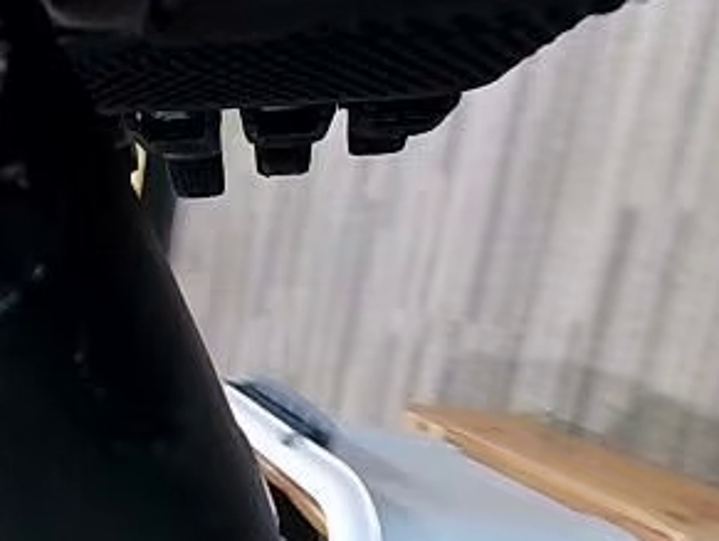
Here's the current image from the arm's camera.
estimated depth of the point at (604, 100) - 98.5 centimetres
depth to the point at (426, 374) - 117.4 centimetres
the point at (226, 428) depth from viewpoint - 6.9 centimetres
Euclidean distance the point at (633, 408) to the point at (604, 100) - 36.5 centimetres
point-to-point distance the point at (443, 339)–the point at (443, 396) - 8.5 centimetres
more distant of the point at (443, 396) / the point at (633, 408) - the point at (443, 396)
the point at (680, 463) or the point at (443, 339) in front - the point at (680, 463)
